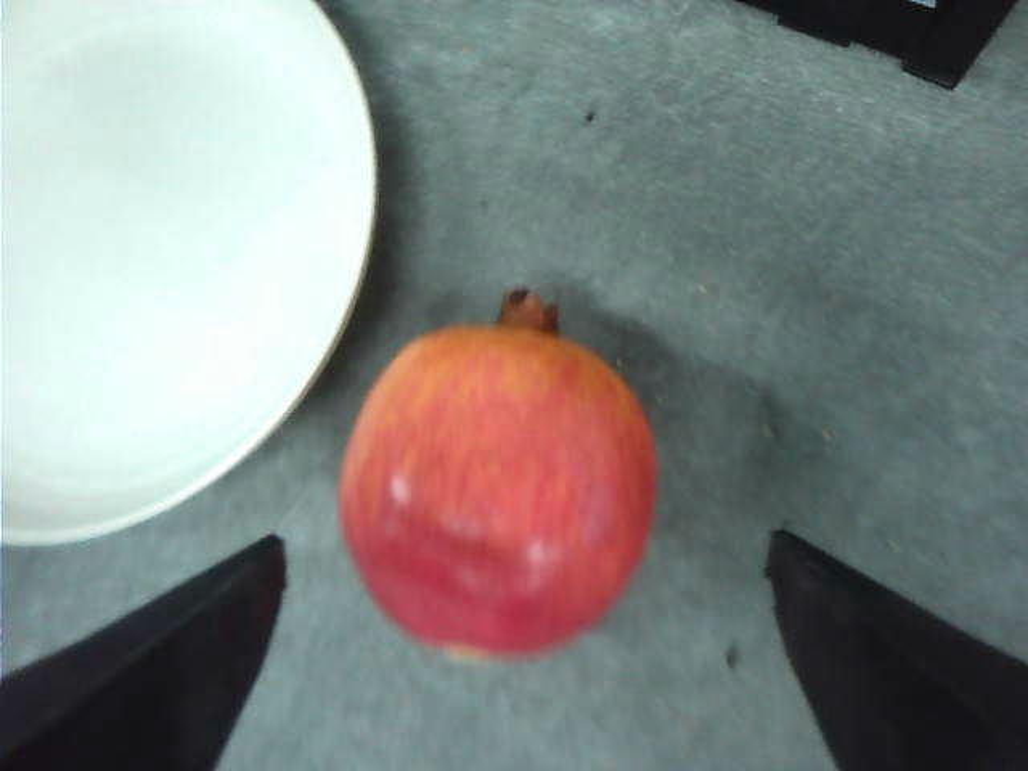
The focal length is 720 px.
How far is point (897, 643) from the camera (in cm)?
8.8
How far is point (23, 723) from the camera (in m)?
0.07
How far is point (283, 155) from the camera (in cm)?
24.2
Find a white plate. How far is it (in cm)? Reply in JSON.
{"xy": [190, 153], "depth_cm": 25.1}
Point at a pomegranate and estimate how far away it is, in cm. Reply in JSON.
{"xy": [498, 477], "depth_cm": 14.4}
